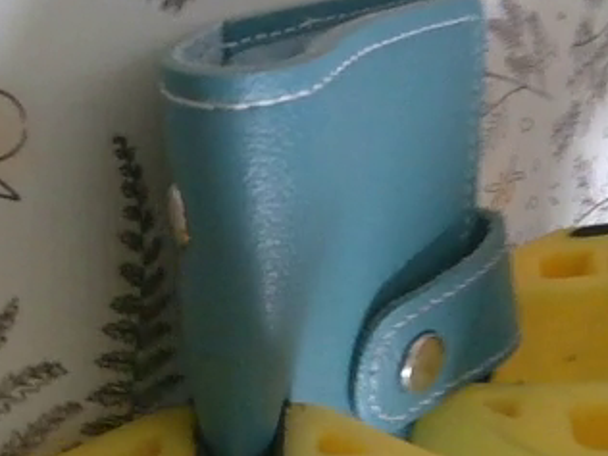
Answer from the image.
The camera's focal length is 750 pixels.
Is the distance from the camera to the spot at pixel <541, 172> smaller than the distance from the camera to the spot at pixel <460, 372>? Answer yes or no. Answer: No.
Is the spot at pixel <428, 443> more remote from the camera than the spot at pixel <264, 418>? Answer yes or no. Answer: Yes.
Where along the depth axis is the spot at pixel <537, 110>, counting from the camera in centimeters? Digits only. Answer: 18.0
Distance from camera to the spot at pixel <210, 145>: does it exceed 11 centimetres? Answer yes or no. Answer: No.
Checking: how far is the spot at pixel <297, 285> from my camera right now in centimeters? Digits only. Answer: 8.7
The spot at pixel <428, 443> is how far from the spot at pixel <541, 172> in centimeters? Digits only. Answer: 9.3
